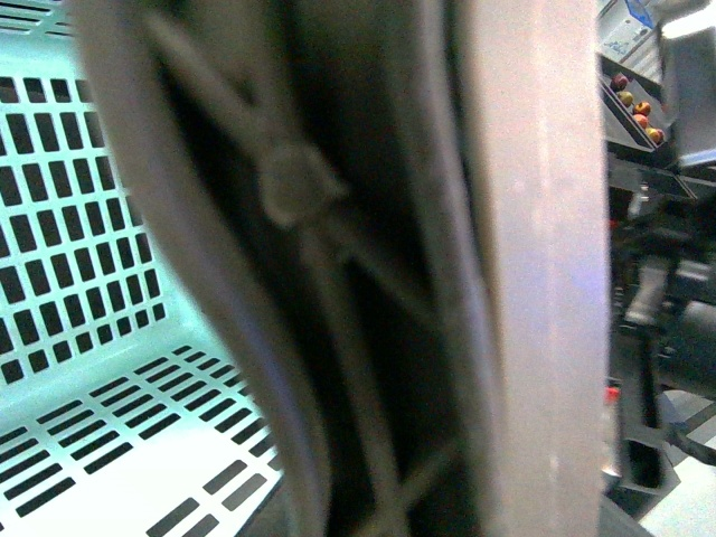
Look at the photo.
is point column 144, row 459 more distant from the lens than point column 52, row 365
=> no
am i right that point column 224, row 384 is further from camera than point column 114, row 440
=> yes
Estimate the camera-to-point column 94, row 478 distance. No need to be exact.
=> 222 millimetres
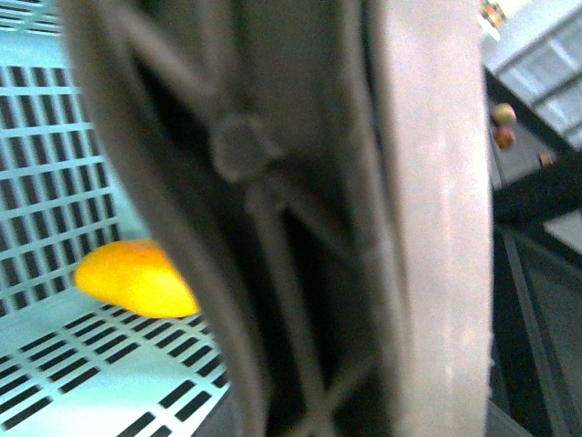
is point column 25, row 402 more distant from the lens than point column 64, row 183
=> no
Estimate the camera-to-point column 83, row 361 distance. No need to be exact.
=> 243 millimetres
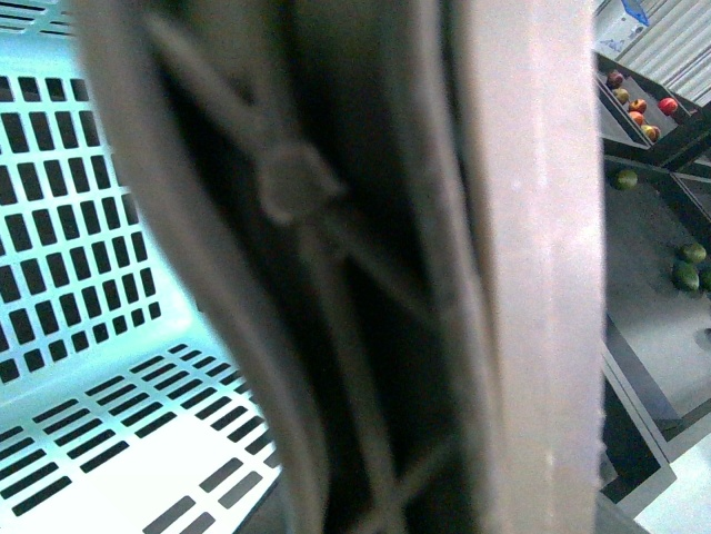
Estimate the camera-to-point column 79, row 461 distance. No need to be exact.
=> 228 millimetres
